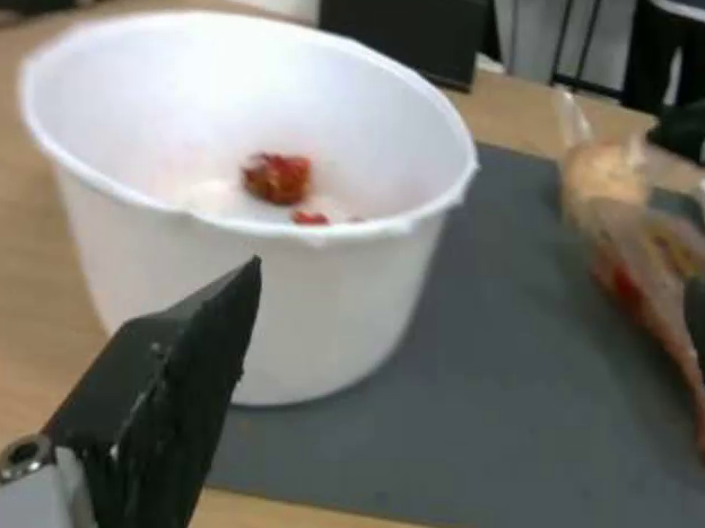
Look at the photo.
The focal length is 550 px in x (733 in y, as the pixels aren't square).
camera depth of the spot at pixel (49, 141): 25 centimeters
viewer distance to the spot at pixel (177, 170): 39 centimeters
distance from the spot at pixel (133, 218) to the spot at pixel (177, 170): 15 centimeters
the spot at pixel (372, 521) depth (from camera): 26 centimeters
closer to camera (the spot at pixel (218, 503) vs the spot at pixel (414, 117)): the spot at pixel (218, 503)
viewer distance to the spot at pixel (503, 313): 38 centimeters
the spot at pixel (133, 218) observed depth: 25 centimeters
